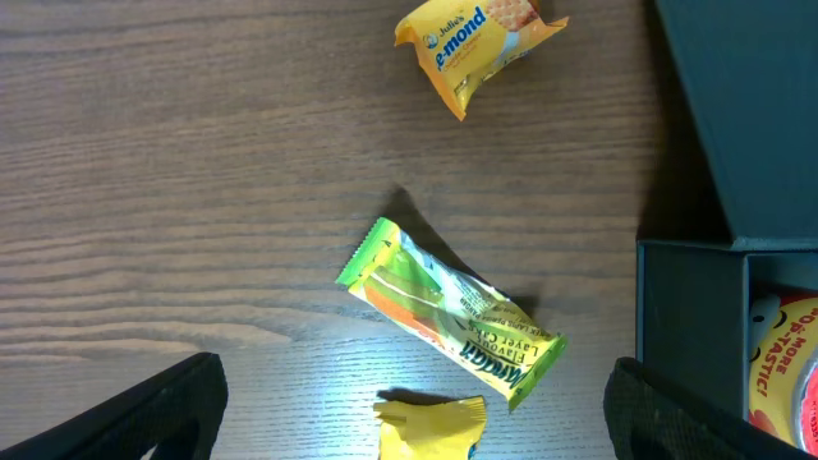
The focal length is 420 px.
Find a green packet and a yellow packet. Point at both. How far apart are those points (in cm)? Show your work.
Green packet: pixel (441, 304), depth ≈ 22.2 cm
Yellow packet: pixel (427, 432), depth ≈ 22.7 cm
Difference in the image plane ≈ 7.2 cm
Depth difference = 22.7 - 22.2 = 0.5 cm
Straight-line distance = √(difference in the image plane² + depth difference²) = √(7.2² + 0.5²) = 7.2 cm
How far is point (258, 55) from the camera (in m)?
0.247
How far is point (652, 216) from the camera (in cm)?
23.5
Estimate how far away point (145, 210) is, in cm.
25.6
